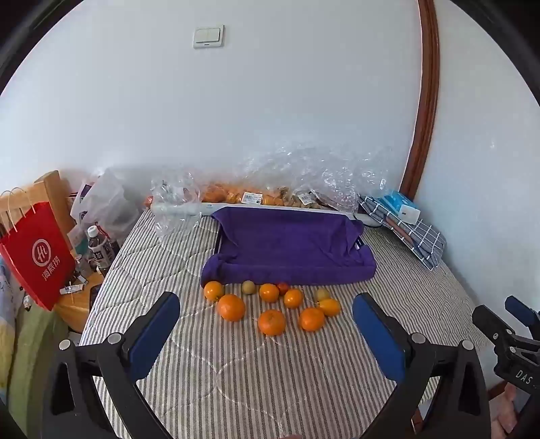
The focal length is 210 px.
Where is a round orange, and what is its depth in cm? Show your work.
Position in the image: (270, 322)
Edges: (257, 322), (285, 322)
Apparent size = 285 - 257 = 28 px
Actual size ≈ 4.0 cm
Distance = focal length × actual size / apparent size = 210 × 4.0 / 28 = 30.0 cm
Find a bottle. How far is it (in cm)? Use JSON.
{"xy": [100, 247], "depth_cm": 40.1}
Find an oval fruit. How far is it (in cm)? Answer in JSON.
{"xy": [312, 317], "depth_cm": 29.3}
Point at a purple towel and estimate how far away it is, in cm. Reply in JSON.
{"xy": [272, 246], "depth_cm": 45.9}
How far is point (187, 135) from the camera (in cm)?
55.4
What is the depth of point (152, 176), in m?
0.607
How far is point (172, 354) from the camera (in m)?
0.240
